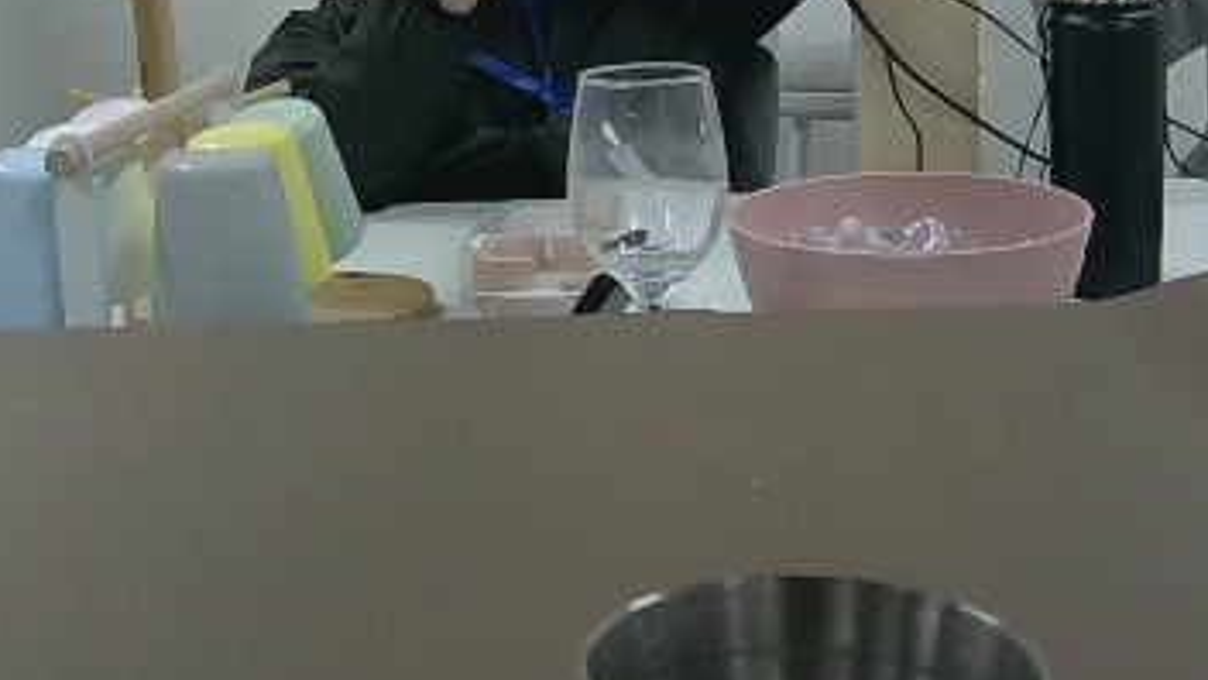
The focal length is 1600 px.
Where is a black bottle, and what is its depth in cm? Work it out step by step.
Position in the image: (1103, 32)
Opposite edges: (1051, 118), (1165, 118)
Size in pixels = 1165 − 1051 = 114 px
True size ≈ 6.9 cm
Depth = focal length × true size / size in pixels = 1600 × 6.9 / 114 = 96.8 cm
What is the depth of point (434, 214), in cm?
135.9
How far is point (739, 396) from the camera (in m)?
0.580
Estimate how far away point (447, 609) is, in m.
0.430
